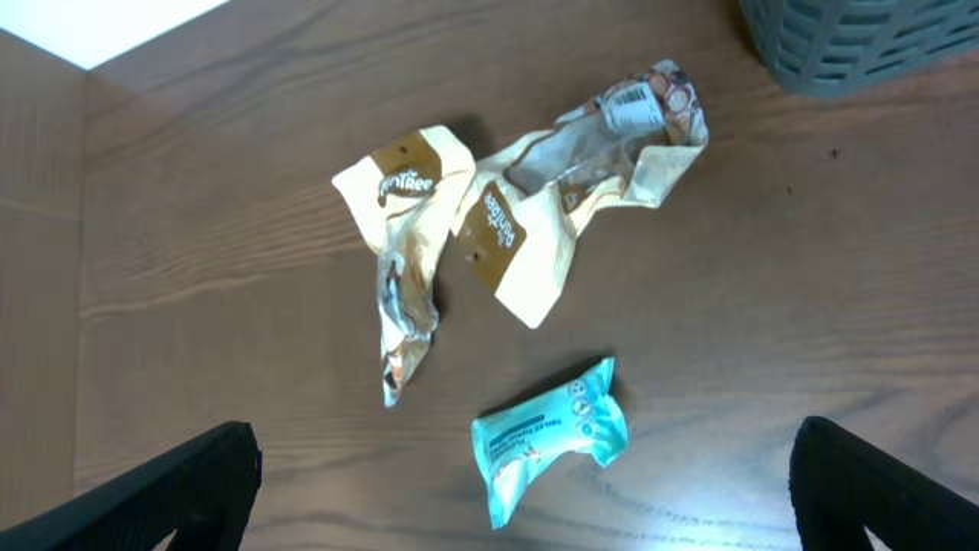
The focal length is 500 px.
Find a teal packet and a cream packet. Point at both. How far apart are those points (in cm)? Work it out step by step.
Teal packet: pixel (569, 420), depth ≈ 33.6 cm
Cream packet: pixel (614, 155), depth ≈ 35.7 cm
Offset in the image plane ≈ 18.7 cm
Depth offset = 35.7 − 33.6 = 2.1 cm
Total distance = √(offset in the image plane² + depth offset²) = √(18.7² + 2.1²) = 18.8 cm
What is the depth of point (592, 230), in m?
0.397
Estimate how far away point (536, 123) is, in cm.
42.9
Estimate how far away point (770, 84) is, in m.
0.367
